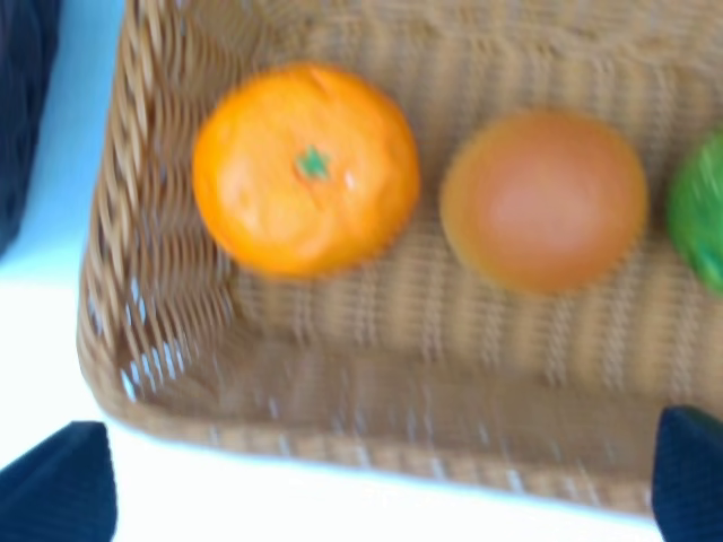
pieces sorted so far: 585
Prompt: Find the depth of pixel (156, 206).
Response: Roughly 21.7 centimetres from the viewpoint.

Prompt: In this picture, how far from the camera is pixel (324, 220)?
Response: Approximately 20.5 centimetres.

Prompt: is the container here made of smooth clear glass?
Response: no, it's a brown woven basket, not clear glass.

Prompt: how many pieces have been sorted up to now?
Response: 585 pieces have been sorted so far.

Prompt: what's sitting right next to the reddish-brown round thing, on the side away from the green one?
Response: an orange fruit with a small green star-shaped stem mark is next to it.

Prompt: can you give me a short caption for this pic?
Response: fruit in a woven basket

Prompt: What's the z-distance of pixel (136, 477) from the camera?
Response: About 27.0 centimetres.

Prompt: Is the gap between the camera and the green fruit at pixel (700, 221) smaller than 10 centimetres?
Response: No.

